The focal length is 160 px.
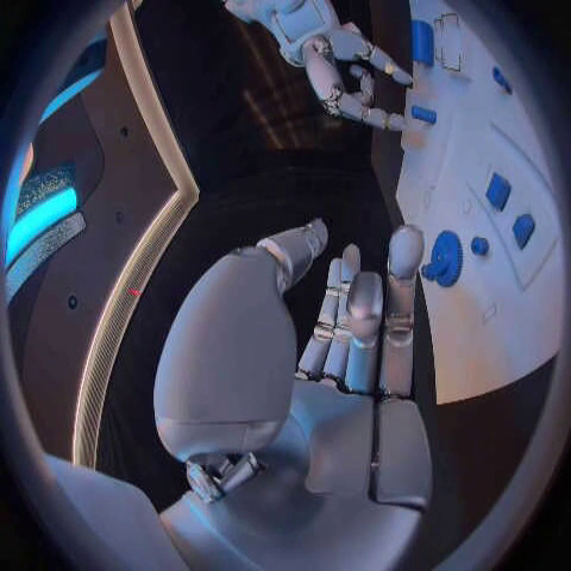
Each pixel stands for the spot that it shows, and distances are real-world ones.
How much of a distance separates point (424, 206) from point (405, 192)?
0.105 m

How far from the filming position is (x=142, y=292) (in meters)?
1.023

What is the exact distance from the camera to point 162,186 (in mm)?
1079

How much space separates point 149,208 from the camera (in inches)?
39.95

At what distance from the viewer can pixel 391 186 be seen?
0.391 metres

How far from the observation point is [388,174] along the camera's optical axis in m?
0.415

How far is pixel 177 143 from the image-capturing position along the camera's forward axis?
43.85 inches

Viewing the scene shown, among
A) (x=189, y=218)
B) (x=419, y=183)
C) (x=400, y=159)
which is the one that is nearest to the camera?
(x=419, y=183)

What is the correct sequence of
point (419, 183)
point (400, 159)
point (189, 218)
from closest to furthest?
point (419, 183) < point (400, 159) < point (189, 218)

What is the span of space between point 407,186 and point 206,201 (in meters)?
1.510

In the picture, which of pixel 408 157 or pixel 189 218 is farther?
pixel 189 218

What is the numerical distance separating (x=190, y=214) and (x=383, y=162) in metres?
1.518

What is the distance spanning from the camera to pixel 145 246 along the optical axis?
1.023 m

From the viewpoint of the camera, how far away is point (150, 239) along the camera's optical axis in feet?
3.452

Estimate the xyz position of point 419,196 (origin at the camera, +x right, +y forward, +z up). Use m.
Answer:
(0.249, 0.223, 0.134)

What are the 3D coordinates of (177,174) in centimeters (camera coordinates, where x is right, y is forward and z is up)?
(-104.5, 119.0, 85.5)

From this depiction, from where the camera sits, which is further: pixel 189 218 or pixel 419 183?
pixel 189 218

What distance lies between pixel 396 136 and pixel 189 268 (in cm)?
117.9

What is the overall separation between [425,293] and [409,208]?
157mm

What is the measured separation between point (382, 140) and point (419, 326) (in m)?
0.506

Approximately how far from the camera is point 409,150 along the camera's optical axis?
0.731 feet

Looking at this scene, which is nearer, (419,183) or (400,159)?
(419,183)

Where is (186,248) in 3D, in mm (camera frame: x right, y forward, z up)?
(-774, 1080, 232)
